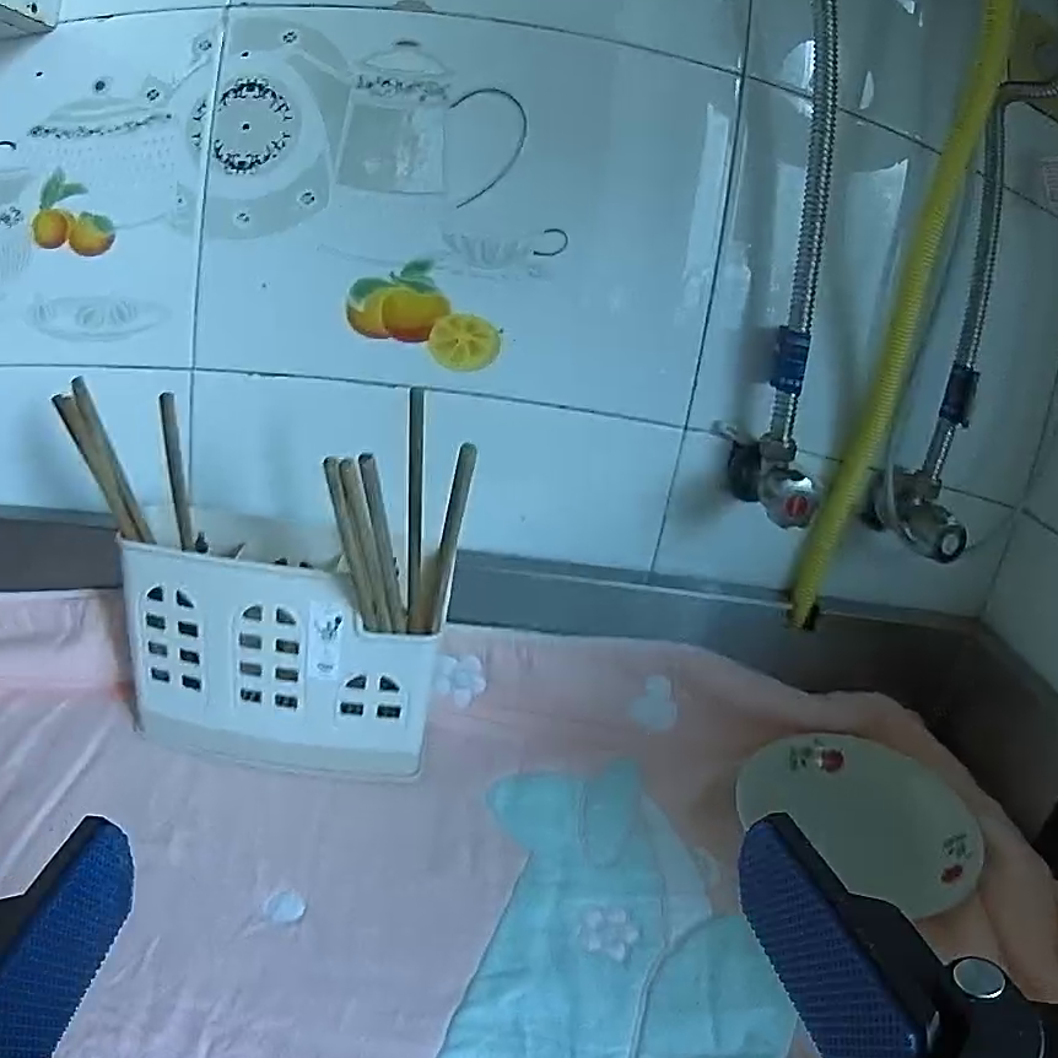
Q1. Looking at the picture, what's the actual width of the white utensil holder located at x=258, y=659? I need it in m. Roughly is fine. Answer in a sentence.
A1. The width of the white utensil holder located at x=258, y=659 is 0.19 meters.

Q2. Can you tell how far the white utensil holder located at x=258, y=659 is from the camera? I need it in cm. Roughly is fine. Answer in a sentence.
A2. The estimated depth of the white utensil holder located at x=258, y=659 from the camera is 43 centimeters.

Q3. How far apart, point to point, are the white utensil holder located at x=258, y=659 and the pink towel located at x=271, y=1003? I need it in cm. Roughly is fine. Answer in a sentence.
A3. From the white utensil holder located at x=258, y=659 to the pink towel located at x=271, y=1003 it is 20 centimeters.

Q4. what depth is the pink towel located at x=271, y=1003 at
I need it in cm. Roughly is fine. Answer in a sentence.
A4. Looking through the camera, the pink towel located at x=271, y=1003 is about 32 centimeters away.

